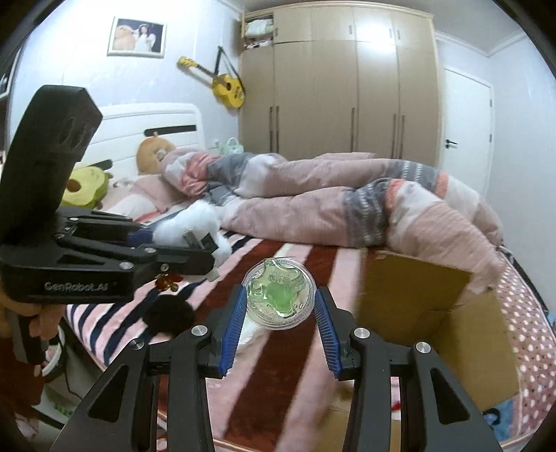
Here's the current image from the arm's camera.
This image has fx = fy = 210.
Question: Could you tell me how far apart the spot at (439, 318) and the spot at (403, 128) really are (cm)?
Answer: 202.3 cm

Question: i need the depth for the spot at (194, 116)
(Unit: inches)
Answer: 57.0 in

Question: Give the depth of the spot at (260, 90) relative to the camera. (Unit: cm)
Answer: 191.7 cm

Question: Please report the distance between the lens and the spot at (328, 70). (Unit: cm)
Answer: 157.7 cm

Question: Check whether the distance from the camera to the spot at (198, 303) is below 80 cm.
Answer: yes

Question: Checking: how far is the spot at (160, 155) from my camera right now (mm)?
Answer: 1125 mm

